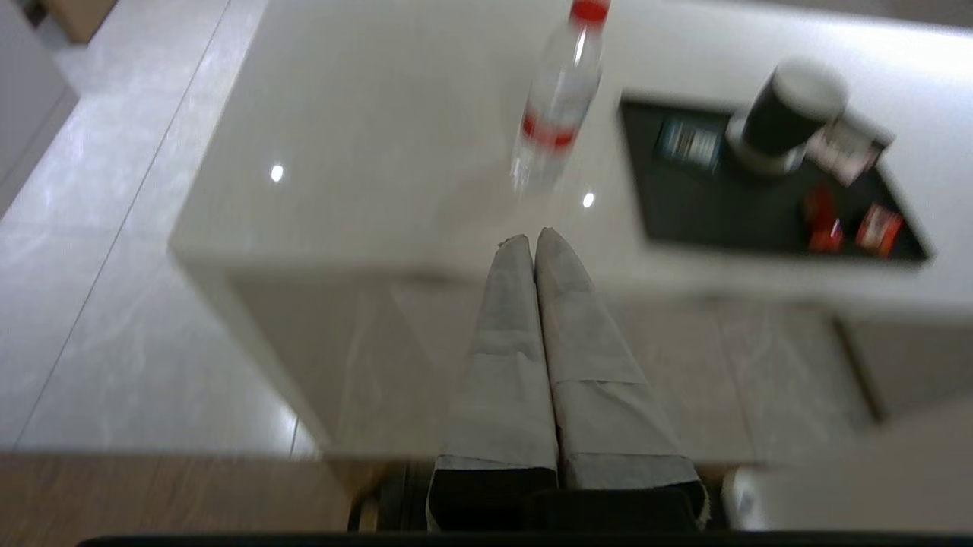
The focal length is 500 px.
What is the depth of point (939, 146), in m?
0.72
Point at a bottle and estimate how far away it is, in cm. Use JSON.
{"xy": [568, 74], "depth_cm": 45.8}
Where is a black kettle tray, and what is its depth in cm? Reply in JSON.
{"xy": [721, 207], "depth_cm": 59.4}
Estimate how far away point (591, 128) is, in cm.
63.6
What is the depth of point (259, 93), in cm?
58.9
